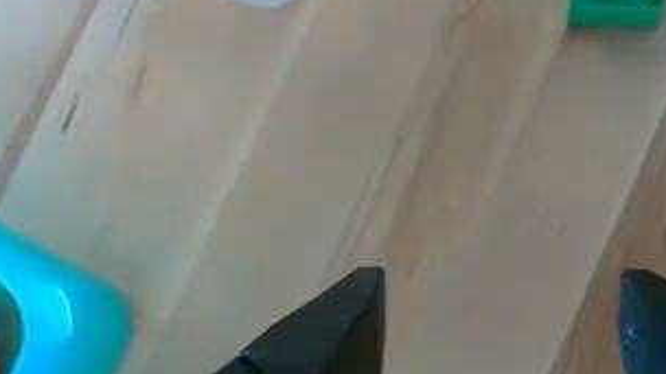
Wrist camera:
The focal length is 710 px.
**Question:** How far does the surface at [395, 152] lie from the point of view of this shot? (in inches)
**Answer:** 10.1

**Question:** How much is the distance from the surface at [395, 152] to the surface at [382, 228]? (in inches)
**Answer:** 1.1

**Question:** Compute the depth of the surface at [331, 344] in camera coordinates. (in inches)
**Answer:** 3.1

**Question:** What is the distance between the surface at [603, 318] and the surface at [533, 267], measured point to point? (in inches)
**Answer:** 1.1

